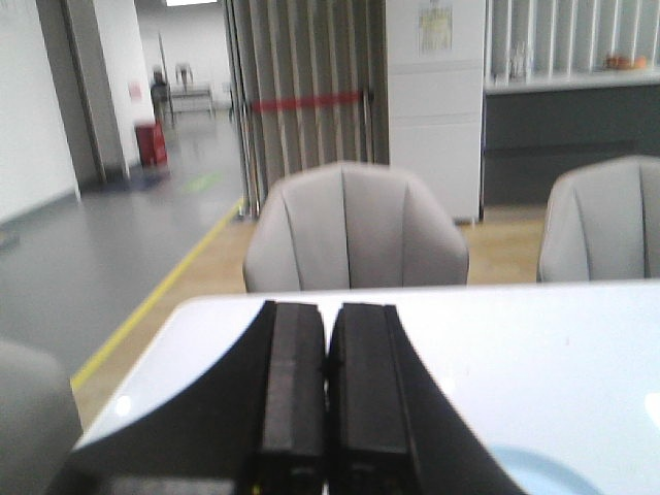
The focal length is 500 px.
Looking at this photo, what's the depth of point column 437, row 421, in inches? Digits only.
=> 3.1
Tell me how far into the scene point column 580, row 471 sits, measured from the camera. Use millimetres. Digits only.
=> 513
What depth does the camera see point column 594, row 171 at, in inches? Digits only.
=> 42.0
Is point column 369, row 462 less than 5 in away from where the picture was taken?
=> yep
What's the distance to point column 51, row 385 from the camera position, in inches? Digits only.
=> 29.0
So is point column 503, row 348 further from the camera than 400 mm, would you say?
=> yep
